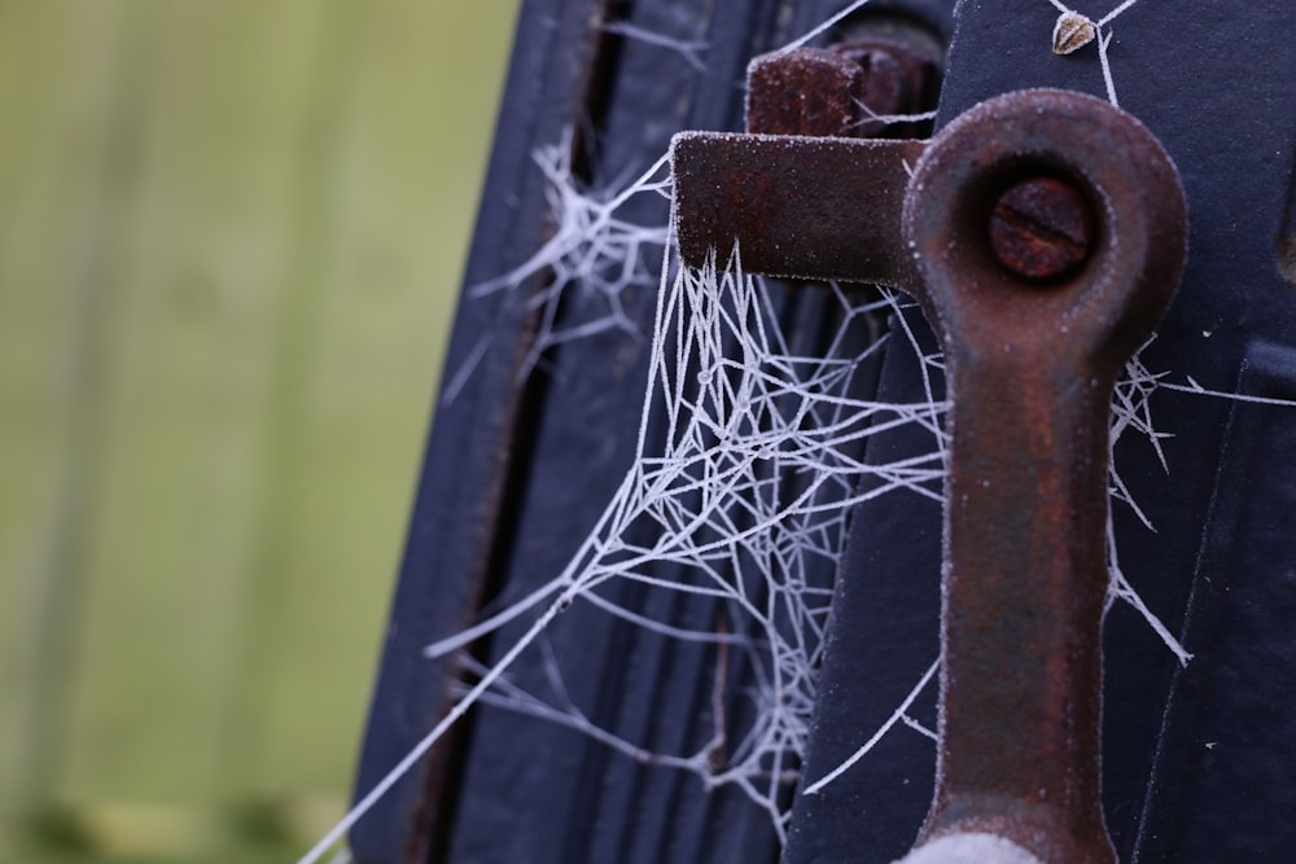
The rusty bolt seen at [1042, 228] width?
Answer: 0.010 m
